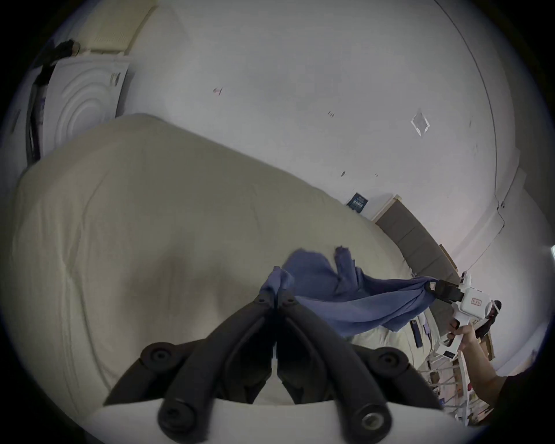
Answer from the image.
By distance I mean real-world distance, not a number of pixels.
Euclidean the point at (305, 257)–the point at (225, 110) - 34.3in
the point at (305, 257) depth - 17.3in
3D distance between the point at (356, 337) and the point at (239, 187) - 22.4in
the point at (361, 155) distance from the point at (239, 126) - 33.1in
shallower of the point at (356, 337) and the point at (361, 155) - the point at (356, 337)
farther-by the point at (239, 126) vs the point at (239, 187) - 11.2in
distance from camera to the point at (357, 120) - 33.4in
